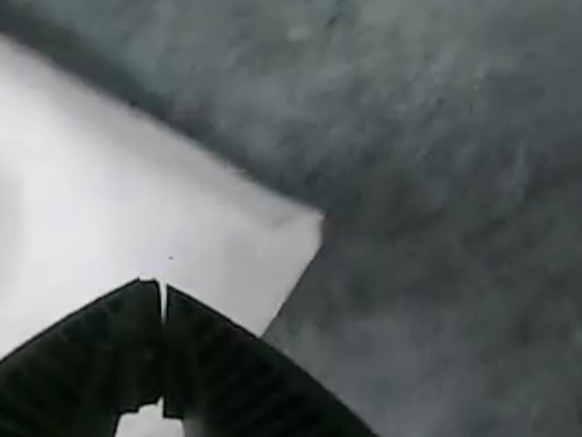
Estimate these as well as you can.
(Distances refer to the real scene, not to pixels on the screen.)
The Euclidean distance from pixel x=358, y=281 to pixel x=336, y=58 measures 4.8 cm.
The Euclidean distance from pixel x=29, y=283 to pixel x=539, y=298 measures 10.9 cm.
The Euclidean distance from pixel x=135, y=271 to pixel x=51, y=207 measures 2.2 cm.
